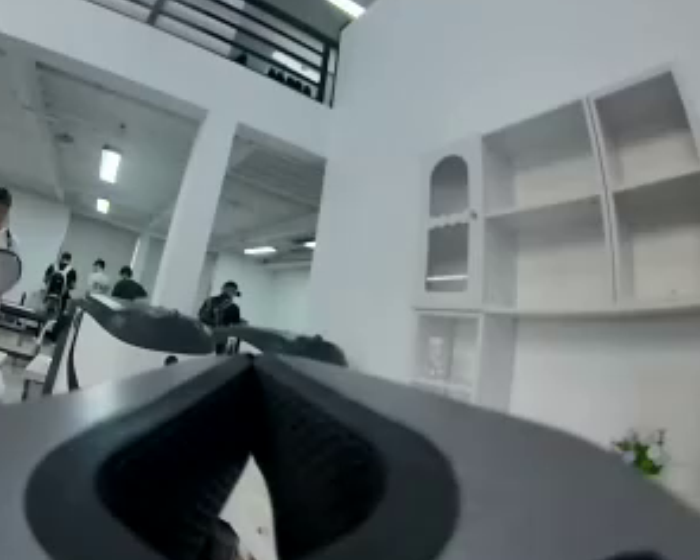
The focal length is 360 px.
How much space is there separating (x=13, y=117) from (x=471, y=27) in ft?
14.30

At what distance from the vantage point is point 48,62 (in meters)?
1.44

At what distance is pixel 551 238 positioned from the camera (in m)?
1.30

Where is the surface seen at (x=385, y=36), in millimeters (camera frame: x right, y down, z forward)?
(346, -1751, 2270)

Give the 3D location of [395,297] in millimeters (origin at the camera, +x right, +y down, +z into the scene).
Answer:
(225, 91, 1865)

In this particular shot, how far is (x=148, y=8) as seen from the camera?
180.4 centimetres

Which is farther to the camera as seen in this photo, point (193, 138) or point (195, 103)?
point (193, 138)

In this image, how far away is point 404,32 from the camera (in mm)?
2100

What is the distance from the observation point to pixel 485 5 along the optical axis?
158.0cm

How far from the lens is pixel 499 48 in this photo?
59.32 inches

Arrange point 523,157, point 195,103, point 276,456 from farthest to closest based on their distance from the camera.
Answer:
point 195,103 > point 523,157 > point 276,456

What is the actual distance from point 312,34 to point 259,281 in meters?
4.78

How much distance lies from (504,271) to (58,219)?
6.92 metres

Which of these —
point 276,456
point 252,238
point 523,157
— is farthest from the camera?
point 252,238

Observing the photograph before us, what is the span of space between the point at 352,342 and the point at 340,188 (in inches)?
40.59

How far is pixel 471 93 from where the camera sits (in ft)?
5.38

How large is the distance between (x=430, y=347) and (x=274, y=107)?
192.2 centimetres

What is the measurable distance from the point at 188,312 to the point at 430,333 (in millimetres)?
1347

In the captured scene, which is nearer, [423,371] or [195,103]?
[423,371]

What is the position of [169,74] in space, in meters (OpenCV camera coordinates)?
(-1.133, -1.290, 1.820)

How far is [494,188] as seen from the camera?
131.4 cm

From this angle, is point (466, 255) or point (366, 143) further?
point (366, 143)

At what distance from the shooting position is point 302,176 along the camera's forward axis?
352.0 cm
